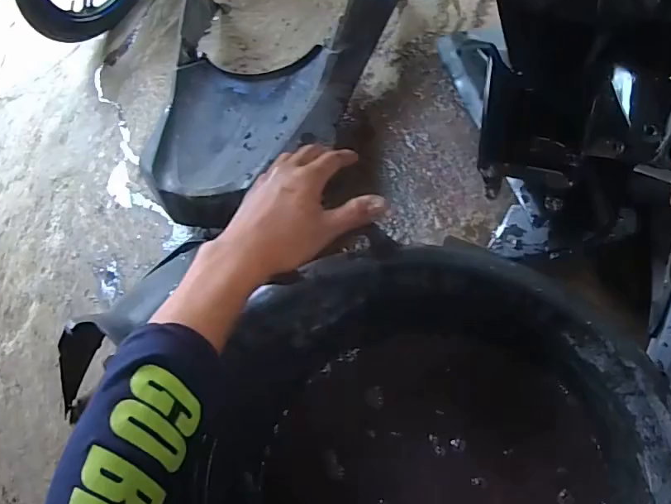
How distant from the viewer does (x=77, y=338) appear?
615mm

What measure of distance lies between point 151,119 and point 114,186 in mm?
152

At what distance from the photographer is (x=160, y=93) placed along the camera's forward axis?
1.02 meters

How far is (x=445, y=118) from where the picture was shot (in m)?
0.78

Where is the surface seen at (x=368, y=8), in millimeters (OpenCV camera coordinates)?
(36, -409, 795)

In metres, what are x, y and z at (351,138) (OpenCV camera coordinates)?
(0.024, -0.186, 0.828)

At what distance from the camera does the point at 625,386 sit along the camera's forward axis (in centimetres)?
36.3

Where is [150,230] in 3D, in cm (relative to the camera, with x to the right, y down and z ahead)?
(-33.7, -3.4, 87.5)

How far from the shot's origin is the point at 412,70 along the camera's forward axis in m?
0.83

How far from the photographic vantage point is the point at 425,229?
706 millimetres

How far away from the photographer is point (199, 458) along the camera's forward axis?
45.7 cm

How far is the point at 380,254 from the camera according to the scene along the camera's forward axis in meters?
0.45

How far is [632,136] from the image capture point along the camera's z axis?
0.46 metres
